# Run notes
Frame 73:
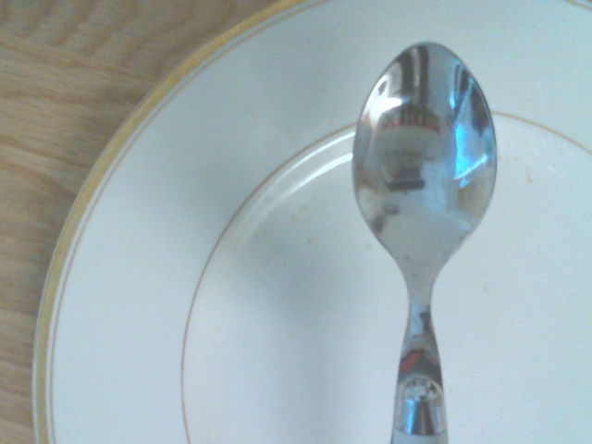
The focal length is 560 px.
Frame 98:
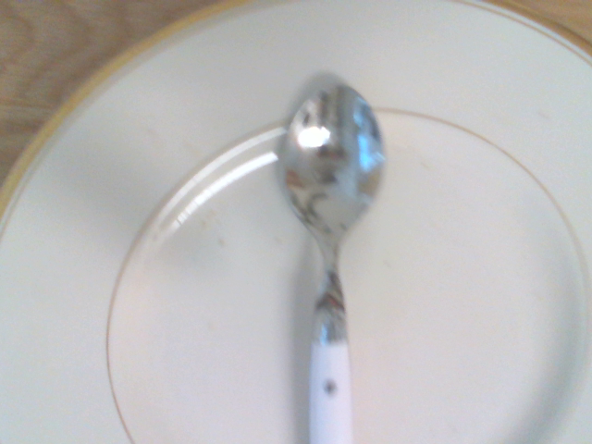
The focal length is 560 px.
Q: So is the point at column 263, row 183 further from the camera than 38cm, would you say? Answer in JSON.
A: {"estimate": false}
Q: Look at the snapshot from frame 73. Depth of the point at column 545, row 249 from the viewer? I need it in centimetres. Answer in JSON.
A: {"estimate_cm": 17.4}
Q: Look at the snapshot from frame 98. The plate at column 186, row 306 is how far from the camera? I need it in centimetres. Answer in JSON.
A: {"estimate_cm": 18.3}
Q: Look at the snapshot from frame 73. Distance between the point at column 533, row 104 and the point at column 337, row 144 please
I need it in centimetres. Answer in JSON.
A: {"estimate_cm": 6.0}
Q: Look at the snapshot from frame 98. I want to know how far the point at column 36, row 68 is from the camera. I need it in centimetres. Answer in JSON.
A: {"estimate_cm": 17.5}
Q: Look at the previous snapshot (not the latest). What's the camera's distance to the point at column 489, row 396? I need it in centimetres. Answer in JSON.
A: {"estimate_cm": 17.4}
